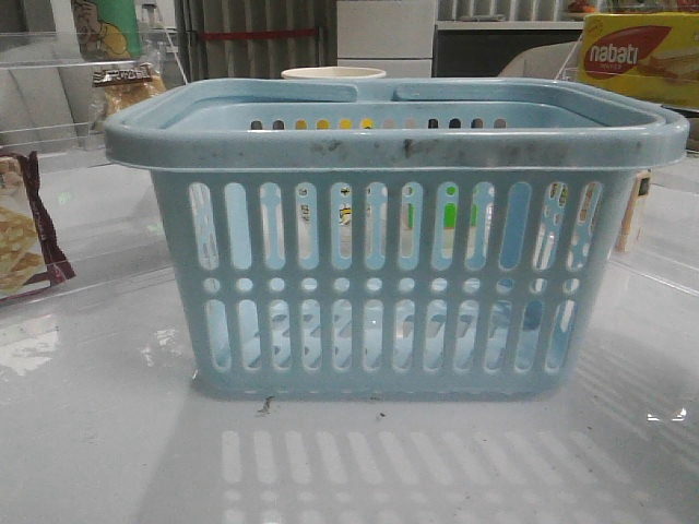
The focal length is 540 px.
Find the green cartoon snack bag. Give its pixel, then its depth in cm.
(106, 30), 58.9 cm
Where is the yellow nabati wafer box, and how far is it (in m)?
(653, 57), 0.581 m
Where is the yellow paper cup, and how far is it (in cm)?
(324, 73), 68.1 cm
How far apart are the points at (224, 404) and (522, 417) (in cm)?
19.4
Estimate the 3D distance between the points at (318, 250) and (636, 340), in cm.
28.0
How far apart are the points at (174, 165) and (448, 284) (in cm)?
16.3
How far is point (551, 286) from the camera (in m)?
0.314
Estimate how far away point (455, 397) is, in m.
0.362
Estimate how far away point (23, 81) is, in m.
1.517
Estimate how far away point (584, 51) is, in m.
0.646
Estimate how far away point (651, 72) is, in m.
0.586
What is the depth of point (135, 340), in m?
0.427
